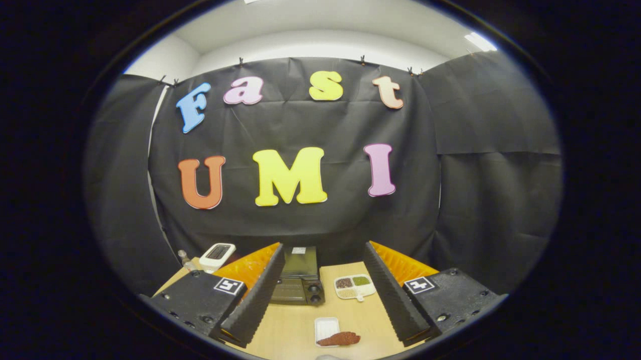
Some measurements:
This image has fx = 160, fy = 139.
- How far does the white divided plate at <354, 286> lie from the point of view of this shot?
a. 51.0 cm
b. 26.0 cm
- a. 51.0 cm
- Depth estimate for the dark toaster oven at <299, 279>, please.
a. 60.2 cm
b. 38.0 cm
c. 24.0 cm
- b. 38.0 cm
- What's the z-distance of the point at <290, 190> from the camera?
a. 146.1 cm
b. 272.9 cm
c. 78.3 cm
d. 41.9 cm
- c. 78.3 cm
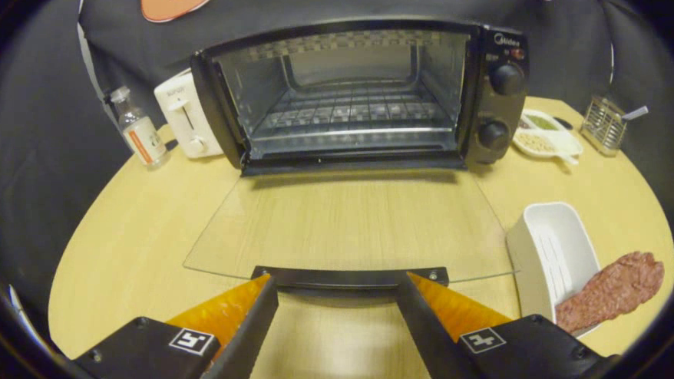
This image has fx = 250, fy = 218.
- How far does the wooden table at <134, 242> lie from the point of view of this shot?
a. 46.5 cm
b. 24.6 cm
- b. 24.6 cm
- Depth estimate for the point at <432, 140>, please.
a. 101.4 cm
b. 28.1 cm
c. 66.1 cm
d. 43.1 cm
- b. 28.1 cm
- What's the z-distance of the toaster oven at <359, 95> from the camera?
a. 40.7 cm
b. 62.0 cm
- a. 40.7 cm
